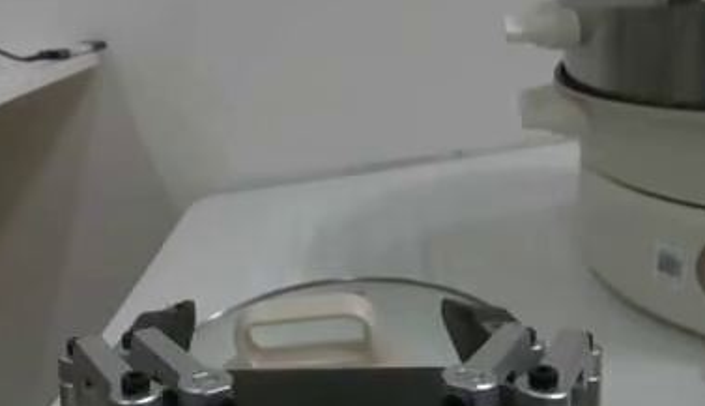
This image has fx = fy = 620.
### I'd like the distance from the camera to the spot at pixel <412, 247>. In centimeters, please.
56.7 cm

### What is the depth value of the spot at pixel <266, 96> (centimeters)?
75.6 cm

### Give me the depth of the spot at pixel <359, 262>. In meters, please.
0.556 m

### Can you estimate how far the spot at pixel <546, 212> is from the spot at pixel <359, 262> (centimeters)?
17.9 cm

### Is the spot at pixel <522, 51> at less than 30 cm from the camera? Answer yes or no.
no

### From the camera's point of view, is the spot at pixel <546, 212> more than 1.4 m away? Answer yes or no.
no

